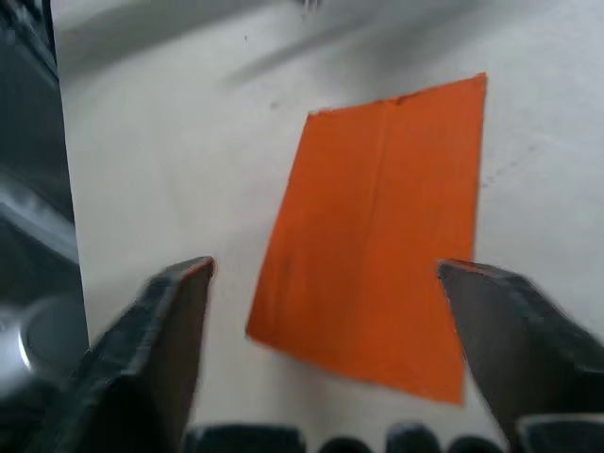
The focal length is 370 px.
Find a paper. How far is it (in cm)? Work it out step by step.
Location: (377, 235)
Edges: (275, 224), (472, 239)
Size in the image = sqrt((472 - 275)^2 + (239 - 224)^2) = 198 px
True size: about 7.2 cm
Distance from the camera = focal length * true size / size in the image = 370 * 7.2 / 198 = 13.5 cm
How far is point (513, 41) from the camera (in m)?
0.16
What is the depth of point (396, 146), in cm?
14.9
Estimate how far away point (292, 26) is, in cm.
20.3
